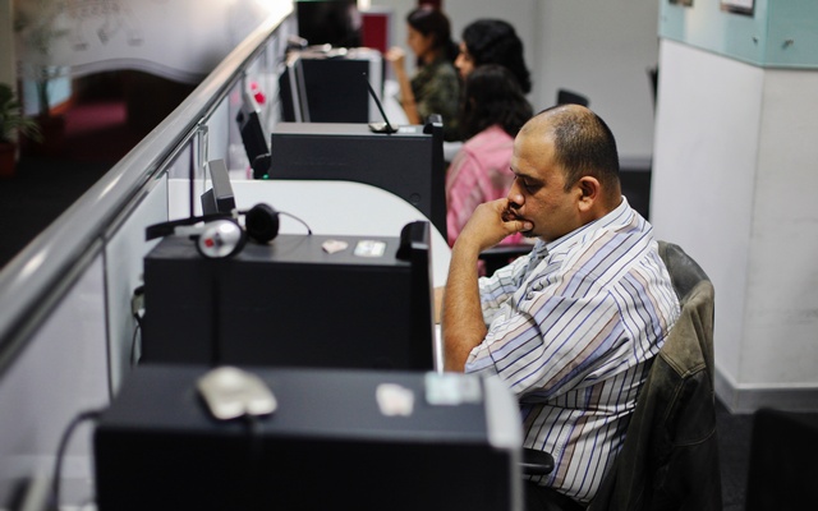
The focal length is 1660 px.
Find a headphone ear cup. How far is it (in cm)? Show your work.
Pixel: (220, 239)
Opposite edges: (196, 247), (243, 233)
Size in the image = √((243 - 196)² + (247 - 233)²) = 49 px
True size ≈ 7.0 cm
Depth = focal length × true size / size in the image = 1660 × 7.0 / 49 = 237.1 cm
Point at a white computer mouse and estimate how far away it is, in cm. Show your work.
Pixel: (235, 394)
Opposite edges: (197, 383), (276, 404)
Size in the image = √((276 - 197)² + (404 - 383)²) = 82 px
True size ≈ 9.5 cm
Depth = focal length × true size / size in the image = 1660 × 9.5 / 82 = 192.3 cm
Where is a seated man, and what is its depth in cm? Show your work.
Pixel: (561, 300)
Opposite edges: (557, 109), (569, 507)
Size in the image = √((569 - 557)² + (507 - 109)²) = 398 px
True size ≈ 72.4 cm
Depth = focal length × true size / size in the image = 1660 × 72.4 / 398 = 302.0 cm
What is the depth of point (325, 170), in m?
3.69
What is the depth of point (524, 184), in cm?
310.2
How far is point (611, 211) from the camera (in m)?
3.10
